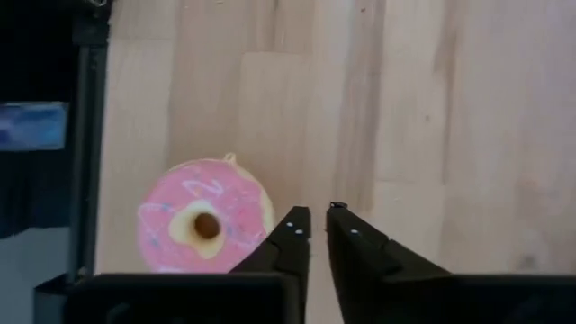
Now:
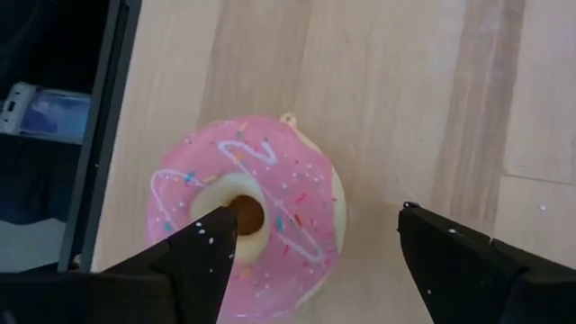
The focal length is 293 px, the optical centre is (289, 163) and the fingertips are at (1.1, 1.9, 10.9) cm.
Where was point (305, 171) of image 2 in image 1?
[242, 196]
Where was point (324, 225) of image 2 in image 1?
[258, 228]
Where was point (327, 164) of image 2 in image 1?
[257, 188]
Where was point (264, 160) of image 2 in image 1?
[215, 192]
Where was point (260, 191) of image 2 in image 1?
[215, 211]
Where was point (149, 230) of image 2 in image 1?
[141, 246]
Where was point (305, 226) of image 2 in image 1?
[246, 230]
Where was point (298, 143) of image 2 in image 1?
[237, 177]
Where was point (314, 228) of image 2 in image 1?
[251, 231]
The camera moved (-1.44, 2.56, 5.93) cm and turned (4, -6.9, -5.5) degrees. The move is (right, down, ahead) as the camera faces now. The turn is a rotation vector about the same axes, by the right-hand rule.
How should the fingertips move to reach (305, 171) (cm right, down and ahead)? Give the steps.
In image 1: (242, 196)
Lens distortion: small
With the camera's turn undone = (242, 196) rotated by (-4, 6.9, 5.5) degrees = (273, 213)
Parallax in y = 213 − 171 = 42 px
Pixels from centre = 213 − 163 = 50 px
Depth = (focal length × move down − pixels from centre × move ahead) ÷ parallax = (293 × 2.56 − 50 × 5.93) ÷ 42 = (750.08 − 296.5) ÷ 42 = 453.58 ÷ 42 = 10.8 cm
Right of the camera = (x − centre x) × depth ÷ focal length = (305 − 289) × 10.8 ÷ 293 = 0.6 cm
Down from the camera = (y − centre y) × depth ÷ focal length = (171 − 163) × 10.8 ÷ 293 = 0.3 cm
Offset = (right, down, depth) − fingertips = (0.6, 0.3, 10.8) − (1.1, 1.9, 10.9) = (-0.5, -1.6, -0.1) cm
Between the fingers? maybe
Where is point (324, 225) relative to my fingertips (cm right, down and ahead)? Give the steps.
In image 1: (258, 228)
Lens distortion: small
With the camera's turn undone = (258, 228) rotated by (-4, 6.9, 5.5) degrees = (286, 248)
Parallax in x = 286 − 324 = -38 px
Pixels from centre = 286 − 289 = -3 px
Depth = (focal length × move right − pixels from centre × move ahead) ÷ parallax = (293 × (-1.44) − (-3) × 5.93) ÷ (-38) = (-421.92 − (-17.79)) ÷ (-38) = -404.13 ÷ (-38) = 10.6 cm
Right of the camera = (x − centre x) × depth ÷ focal length = (324 − 289) × 10.6 ÷ 293 = 1.3 cm
Down from the camera = (y − centre y) × depth ÷ focal length = (225 − 163) × 10.6 ÷ 293 = 2.2 cm
Offset = (right, down, depth) − fingertips = (1.3, 2.2, 10.6) − (1.1, 1.9, 10.9) = (0.2, 0.3, -0.3) cm
Between the fingers? yes
